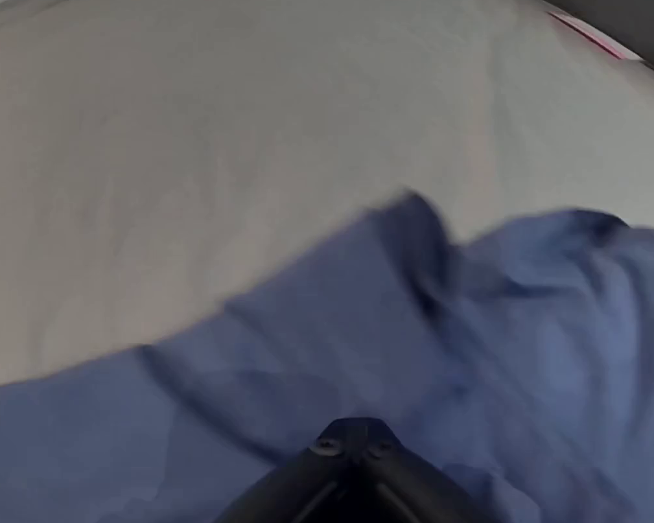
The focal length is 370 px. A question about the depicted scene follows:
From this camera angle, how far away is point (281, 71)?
0.983ft

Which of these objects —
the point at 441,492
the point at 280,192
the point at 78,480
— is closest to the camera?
the point at 441,492

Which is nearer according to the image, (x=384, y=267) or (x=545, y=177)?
(x=384, y=267)

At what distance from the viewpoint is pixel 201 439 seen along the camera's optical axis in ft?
0.424

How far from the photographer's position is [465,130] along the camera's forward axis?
263 mm

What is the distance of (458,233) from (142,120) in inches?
9.53

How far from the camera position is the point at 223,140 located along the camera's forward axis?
0.237 metres

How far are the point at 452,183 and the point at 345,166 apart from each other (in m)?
0.070

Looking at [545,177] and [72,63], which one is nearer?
[545,177]

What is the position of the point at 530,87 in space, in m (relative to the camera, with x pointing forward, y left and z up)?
(0.330, -0.218, 0.191)

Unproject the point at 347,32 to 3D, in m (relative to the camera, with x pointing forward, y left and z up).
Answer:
(0.370, -0.019, 0.264)

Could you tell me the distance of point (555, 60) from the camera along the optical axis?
1.330 feet

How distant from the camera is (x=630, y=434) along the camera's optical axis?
124mm

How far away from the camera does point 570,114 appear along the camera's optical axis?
30.9 centimetres

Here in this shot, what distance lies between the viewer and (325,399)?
0.448ft

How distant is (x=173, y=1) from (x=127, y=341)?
1.793 ft

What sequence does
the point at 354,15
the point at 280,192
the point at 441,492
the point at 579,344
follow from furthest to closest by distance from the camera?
the point at 354,15 → the point at 280,192 → the point at 579,344 → the point at 441,492

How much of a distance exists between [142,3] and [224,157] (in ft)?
1.557

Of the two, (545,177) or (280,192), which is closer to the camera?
(280,192)

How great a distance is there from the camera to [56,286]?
165mm

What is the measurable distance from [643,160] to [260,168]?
1.240ft

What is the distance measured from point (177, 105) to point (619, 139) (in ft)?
1.420

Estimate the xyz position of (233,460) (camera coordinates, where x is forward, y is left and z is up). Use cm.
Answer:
(12.4, 3.7, -7.5)
